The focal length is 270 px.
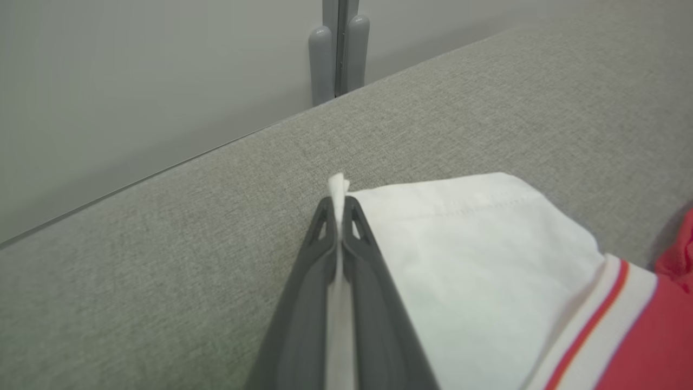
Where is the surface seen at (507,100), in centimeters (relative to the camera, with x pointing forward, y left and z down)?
(17.3, -10.7, -5.8)

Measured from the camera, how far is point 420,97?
17.6 cm

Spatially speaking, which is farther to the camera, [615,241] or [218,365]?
[615,241]

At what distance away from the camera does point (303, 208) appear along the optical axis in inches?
5.05

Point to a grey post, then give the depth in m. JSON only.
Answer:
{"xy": [338, 49], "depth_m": 0.363}

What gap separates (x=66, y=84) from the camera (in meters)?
0.27

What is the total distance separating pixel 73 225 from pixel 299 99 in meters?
0.37

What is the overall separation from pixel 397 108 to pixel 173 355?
0.17m

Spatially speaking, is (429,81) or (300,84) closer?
(429,81)

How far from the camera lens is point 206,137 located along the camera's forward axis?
0.42 m

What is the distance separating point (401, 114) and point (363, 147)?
0.124 ft

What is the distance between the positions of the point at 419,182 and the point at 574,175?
0.09 m

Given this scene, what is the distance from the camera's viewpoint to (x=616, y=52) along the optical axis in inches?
8.30

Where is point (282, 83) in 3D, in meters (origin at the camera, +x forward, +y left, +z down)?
(0.413, 0.100, -0.165)

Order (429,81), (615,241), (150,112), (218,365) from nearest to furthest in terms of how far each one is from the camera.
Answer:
1. (218,365)
2. (615,241)
3. (429,81)
4. (150,112)

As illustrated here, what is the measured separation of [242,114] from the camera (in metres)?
0.42

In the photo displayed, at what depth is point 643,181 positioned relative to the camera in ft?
0.45

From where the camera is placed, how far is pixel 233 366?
0.09m
